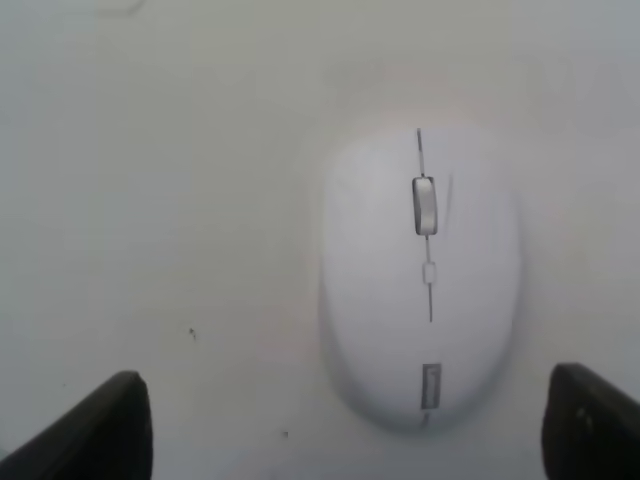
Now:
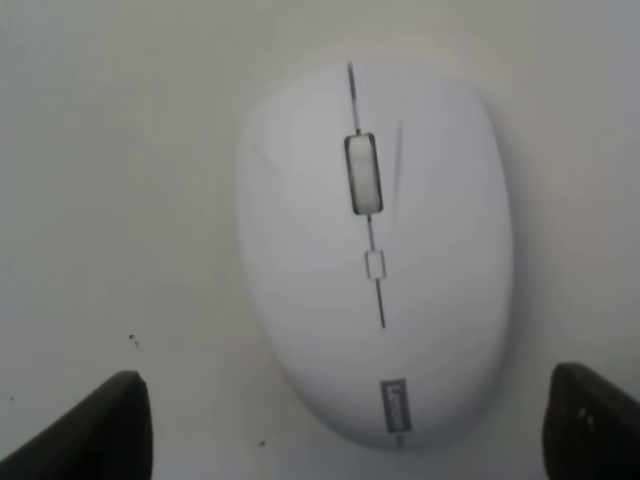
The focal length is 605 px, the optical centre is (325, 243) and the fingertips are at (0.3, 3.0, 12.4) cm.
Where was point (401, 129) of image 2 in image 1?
[452, 176]
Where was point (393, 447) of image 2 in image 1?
[418, 425]
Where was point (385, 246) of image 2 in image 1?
[437, 259]
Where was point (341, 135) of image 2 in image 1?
[410, 176]
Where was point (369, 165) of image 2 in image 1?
[430, 199]
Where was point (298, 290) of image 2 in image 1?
[368, 289]
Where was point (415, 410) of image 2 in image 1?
[444, 391]
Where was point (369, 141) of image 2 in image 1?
[430, 182]
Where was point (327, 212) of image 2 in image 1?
[396, 231]
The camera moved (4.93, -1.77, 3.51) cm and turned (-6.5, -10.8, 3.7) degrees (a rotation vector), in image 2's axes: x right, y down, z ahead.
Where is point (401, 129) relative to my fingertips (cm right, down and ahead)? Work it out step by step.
In image 1: (452, 176)
Lens distortion: small
Corrected for the turn = (452, 176) rotated by (6.5, 10.8, -3.7) degrees = (574, 86)
Shift in x = 574 − 401 = 173 px
Pixels from centre = 574 − 325 = 249 px
Depth = (focal length × move right − pixels from centre × move ahead) ÷ shift = (605 × 4.93 − 249 × 3.51) ÷ 173 = (2982.65 − 873.99) ÷ 173 = 2108.66 ÷ 173 = 12.2 cm
Right of the camera = (x − centre x) × depth ÷ focal length = (401 − 325) × 12.2 ÷ 605 = 1.5 cm
Down from the camera = (y − centre y) × depth ÷ focal length = (129 − 243) × 12.2 ÷ 605 = -2.3 cm
Offset = (right, down, depth) − fingertips = (1.5, -2.3, 12.2) − (0.3, 3.0, 12.4) = (1.2, -5.3, -0.2) cm
Is that point where the fingertips would close? no
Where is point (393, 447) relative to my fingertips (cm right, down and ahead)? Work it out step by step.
In image 1: (418, 425)
Lens distortion: small
Corrected for the turn = (418, 425) rotated by (6.5, 10.8, -3.7) degrees = (545, 349)
Shift in x = 545 − 393 = 152 px
Pixels from centre = 545 − 325 = 220 px
Depth = (focal length × move right − pixels from centre × move ahead) ÷ shift = (605 × 4.93 − 220 × 3.51) ÷ 152 = (2982.65 − 772.2) ÷ 152 = 2210.45 ÷ 152 = 14.5 cm
Right of the camera = (x − centre x) × depth ÷ focal length = (393 − 325) × 14.5 ÷ 605 = 1.6 cm
Down from the camera = (y − centre y) × depth ÷ focal length = (447 − 243) × 14.5 ÷ 605 = 4.9 cm
Offset = (right, down, depth) − fingertips = (1.6, 4.9, 14.5) − (0.3, 3.0, 12.4) = (1.3, 1.9, 2.1) cm
Is that point where the fingertips would close? no
